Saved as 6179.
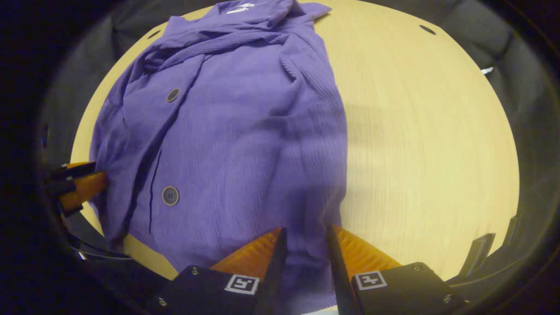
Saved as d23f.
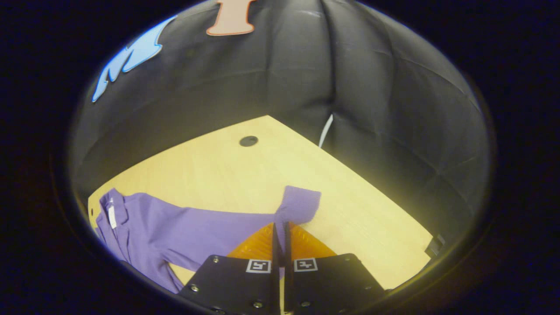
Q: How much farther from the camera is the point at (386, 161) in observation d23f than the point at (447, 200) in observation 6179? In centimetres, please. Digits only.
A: 29.1
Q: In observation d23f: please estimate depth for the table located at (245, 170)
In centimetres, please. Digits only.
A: 33.2
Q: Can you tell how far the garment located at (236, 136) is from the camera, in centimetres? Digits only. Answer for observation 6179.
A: 15.6
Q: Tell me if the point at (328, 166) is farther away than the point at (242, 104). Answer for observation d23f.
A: no
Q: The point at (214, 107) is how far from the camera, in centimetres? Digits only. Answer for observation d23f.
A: 41.2
